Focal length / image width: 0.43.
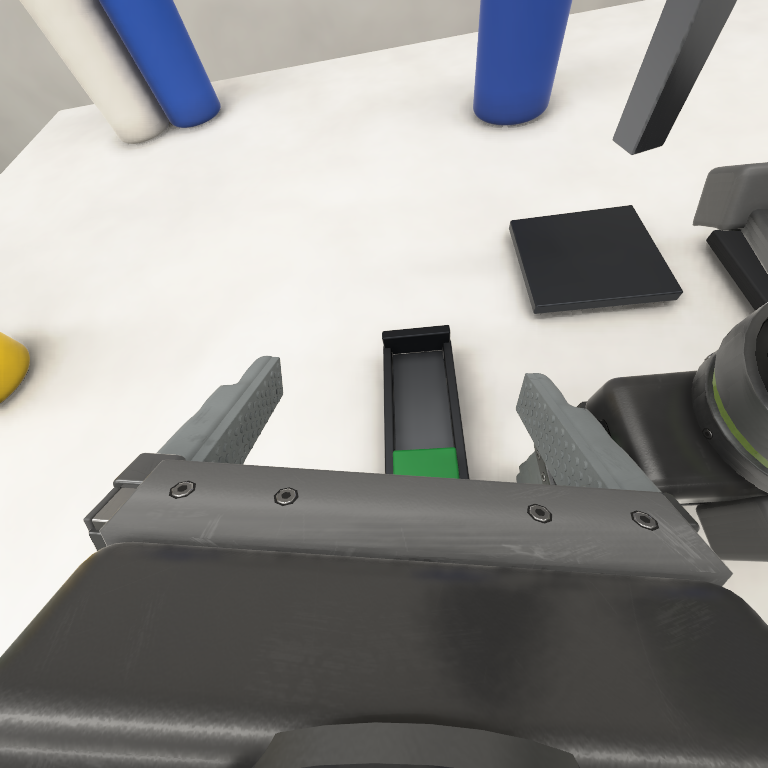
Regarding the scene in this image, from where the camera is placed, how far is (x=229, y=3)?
128.7 centimetres

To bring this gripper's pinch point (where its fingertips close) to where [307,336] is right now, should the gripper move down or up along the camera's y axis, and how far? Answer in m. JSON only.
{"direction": "up", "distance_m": 0.051}

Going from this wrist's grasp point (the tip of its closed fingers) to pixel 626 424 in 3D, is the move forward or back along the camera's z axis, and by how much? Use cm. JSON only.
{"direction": "back", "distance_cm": 3.3}

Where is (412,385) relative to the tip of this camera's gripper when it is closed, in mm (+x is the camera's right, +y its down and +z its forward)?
(18, 2, 152)

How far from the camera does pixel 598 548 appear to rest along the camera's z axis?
6.3 centimetres

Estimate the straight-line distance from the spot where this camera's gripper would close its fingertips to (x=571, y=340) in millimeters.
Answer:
240

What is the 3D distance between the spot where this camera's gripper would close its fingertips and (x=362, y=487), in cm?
9.4

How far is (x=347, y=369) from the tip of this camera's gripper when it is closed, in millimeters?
190

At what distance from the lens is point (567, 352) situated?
32.4 cm

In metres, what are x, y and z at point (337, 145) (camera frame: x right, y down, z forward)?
(-0.075, -0.385, 0.564)

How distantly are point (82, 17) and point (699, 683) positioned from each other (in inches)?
35.84

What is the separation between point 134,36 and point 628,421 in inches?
33.83

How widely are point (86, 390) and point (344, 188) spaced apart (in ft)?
1.350

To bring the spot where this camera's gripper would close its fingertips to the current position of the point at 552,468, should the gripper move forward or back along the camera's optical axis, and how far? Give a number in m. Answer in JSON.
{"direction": "back", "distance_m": 0.036}

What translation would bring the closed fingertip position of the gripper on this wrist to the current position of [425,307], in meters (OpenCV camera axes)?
(0.036, -0.081, 0.210)

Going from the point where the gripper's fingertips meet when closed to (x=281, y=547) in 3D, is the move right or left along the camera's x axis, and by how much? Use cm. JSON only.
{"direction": "left", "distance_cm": 2.6}

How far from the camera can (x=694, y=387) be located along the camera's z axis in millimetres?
129

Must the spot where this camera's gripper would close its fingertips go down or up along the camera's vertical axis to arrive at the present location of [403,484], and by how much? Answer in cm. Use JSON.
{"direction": "down", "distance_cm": 2.2}

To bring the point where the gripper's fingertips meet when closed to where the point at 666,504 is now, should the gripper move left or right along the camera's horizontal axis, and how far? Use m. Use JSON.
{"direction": "right", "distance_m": 0.051}

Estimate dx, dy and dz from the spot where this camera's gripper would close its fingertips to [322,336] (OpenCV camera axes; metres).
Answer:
(-0.073, -0.050, 0.210)
